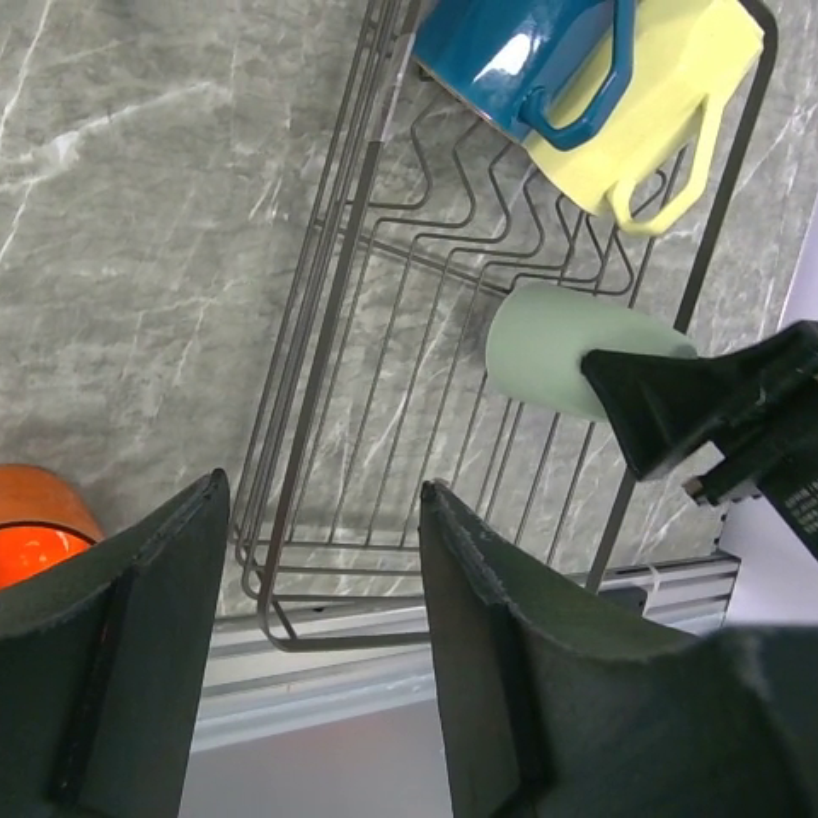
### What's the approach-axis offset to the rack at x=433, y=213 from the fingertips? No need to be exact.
Close to 30 centimetres.

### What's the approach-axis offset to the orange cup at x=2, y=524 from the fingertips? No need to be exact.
Close to 5 centimetres.

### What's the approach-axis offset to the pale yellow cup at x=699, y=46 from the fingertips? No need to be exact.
Close to 26 centimetres.

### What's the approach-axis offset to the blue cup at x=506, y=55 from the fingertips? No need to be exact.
Close to 24 centimetres.

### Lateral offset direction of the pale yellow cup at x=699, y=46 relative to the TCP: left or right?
I'm going with right.

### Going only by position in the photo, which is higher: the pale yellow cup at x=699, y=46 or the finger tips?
The pale yellow cup at x=699, y=46 is higher in the photo.

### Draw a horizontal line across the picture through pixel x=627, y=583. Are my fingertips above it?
Yes.

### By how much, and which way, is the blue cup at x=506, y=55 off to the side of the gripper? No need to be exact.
Just about 7 centimetres right.

